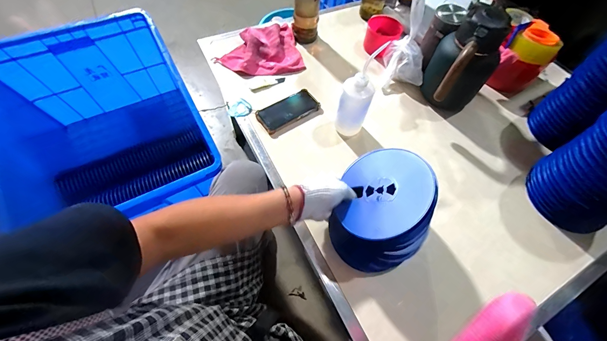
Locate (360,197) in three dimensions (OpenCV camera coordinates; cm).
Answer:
(10.3, 4.9, 47.9)

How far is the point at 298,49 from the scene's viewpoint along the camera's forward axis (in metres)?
0.847

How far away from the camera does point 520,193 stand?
638 millimetres

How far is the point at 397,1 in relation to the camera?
956mm

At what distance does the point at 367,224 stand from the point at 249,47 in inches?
24.54

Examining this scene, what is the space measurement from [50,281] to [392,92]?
0.778m

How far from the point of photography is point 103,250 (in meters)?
0.267

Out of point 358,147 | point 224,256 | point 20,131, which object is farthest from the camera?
point 20,131

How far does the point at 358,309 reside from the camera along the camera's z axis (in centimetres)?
49.8

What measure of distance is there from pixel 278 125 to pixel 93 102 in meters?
0.870

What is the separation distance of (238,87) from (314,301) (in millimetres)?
728

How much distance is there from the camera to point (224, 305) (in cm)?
52.4

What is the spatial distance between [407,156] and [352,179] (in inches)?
4.25

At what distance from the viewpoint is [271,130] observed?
2.214 ft

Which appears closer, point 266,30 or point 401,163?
point 401,163

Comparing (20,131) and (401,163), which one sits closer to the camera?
(401,163)

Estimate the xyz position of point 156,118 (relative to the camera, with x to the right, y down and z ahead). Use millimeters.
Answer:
(-662, -236, 1225)

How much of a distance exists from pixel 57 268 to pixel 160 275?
0.360 metres

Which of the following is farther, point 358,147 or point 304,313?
point 304,313

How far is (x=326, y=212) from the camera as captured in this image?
1.580ft

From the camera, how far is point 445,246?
1.736 ft

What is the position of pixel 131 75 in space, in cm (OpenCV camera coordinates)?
(-65.6, -36.6, 104.4)

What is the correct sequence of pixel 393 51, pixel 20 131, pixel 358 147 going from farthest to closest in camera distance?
pixel 20 131 → pixel 393 51 → pixel 358 147
